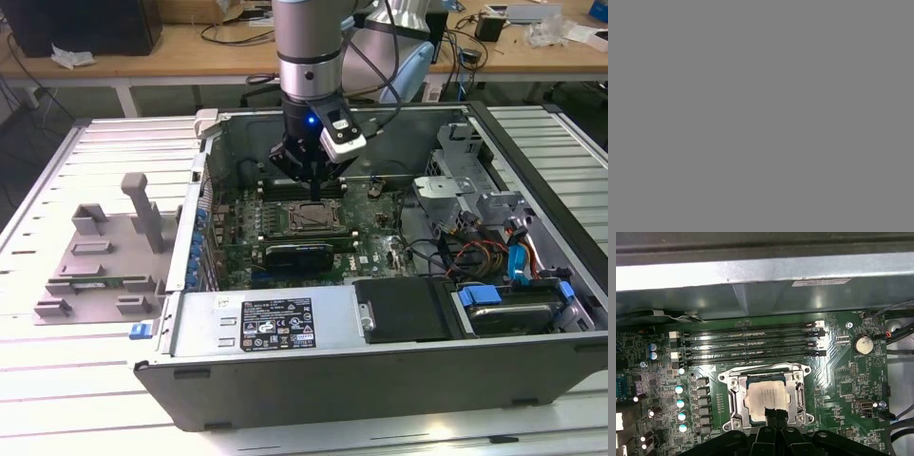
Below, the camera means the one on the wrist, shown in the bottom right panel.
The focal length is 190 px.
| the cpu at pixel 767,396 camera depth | 20.0 cm |
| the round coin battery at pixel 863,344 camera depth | 20.6 cm |
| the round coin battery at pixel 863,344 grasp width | 2.2 cm |
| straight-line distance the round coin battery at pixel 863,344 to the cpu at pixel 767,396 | 12.1 cm |
